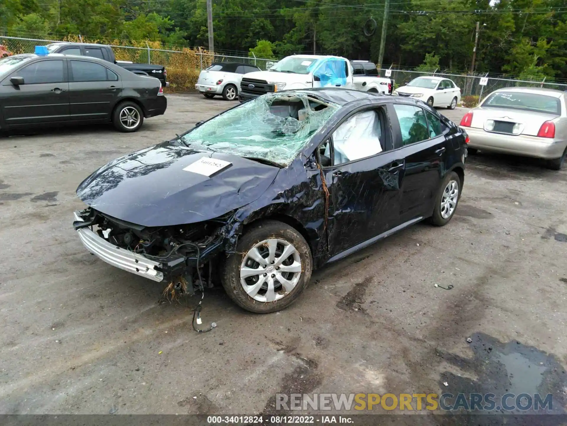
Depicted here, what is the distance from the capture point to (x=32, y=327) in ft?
10.2

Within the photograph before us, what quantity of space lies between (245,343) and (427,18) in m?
56.3

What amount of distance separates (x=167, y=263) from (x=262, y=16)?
2972 inches

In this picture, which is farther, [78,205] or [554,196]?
[554,196]

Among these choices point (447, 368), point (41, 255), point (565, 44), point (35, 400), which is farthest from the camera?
point (565, 44)

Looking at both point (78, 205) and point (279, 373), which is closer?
point (279, 373)

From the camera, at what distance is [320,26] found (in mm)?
66000

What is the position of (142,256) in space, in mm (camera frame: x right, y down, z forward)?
(-996, 308, 2986)

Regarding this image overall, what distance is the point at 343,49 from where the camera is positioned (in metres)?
61.6

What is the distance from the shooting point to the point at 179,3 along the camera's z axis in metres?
77.6

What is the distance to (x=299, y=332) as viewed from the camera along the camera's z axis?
127 inches

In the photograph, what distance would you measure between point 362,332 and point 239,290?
101 centimetres

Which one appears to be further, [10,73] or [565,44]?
[565,44]

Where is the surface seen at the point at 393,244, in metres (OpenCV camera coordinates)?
(1.29, 0.37, 4.95)

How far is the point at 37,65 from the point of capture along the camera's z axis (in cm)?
831

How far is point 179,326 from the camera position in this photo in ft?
10.5

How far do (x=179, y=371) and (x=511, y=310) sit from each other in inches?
114

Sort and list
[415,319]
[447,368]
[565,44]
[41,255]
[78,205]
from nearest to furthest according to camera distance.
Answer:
[447,368] < [415,319] < [41,255] < [78,205] < [565,44]

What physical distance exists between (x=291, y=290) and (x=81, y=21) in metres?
49.9

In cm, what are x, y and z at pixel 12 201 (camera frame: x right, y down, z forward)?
(-348, -15, 542)

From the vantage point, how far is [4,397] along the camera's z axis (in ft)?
8.18

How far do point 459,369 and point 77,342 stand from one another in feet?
8.86

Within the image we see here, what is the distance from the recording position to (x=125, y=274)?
3.86 metres
